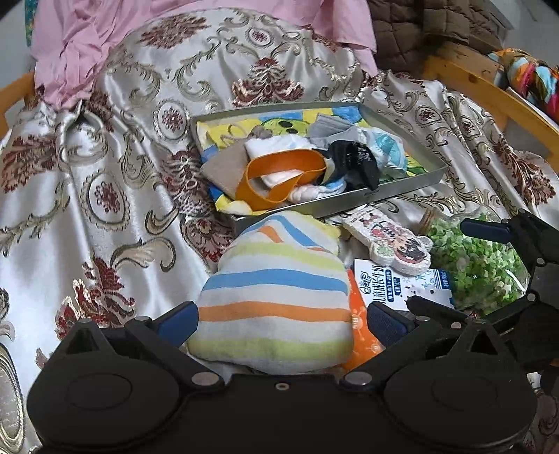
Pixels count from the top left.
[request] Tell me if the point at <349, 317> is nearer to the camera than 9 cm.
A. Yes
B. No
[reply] B
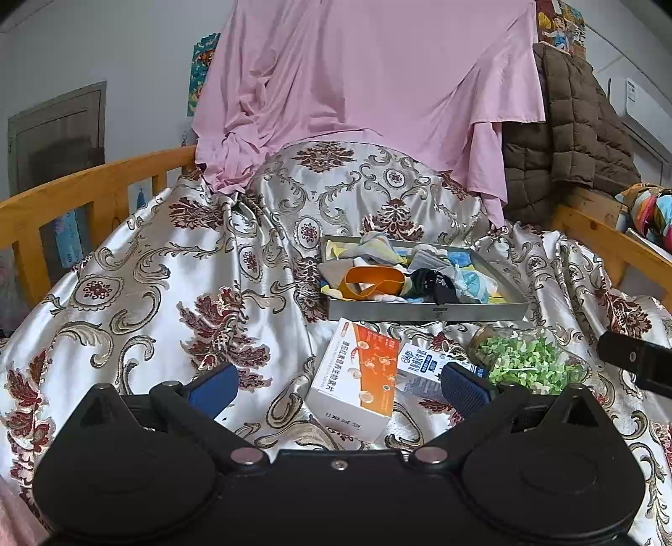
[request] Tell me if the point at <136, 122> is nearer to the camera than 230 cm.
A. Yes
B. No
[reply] A
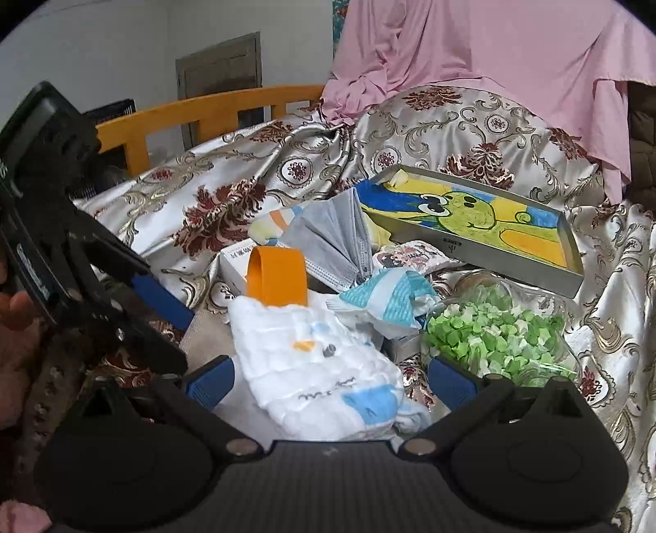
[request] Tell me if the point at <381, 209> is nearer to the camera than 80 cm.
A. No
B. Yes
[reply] B
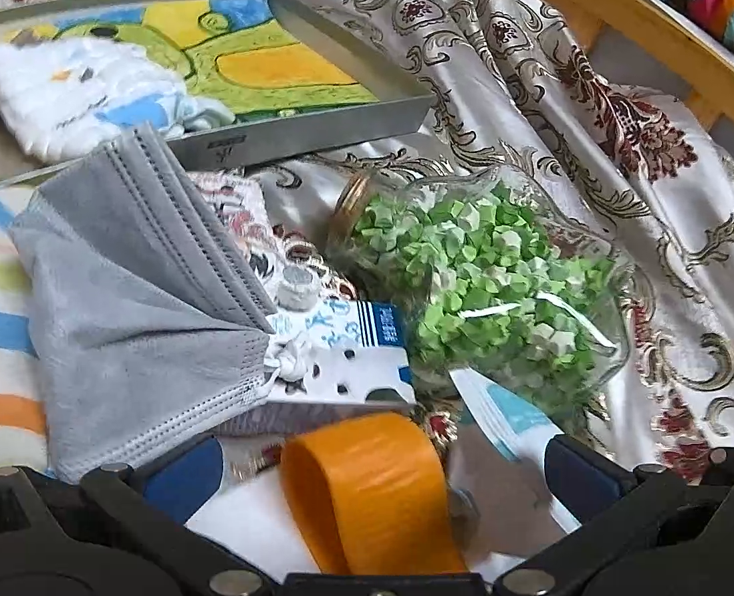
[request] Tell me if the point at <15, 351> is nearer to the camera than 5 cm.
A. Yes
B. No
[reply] B
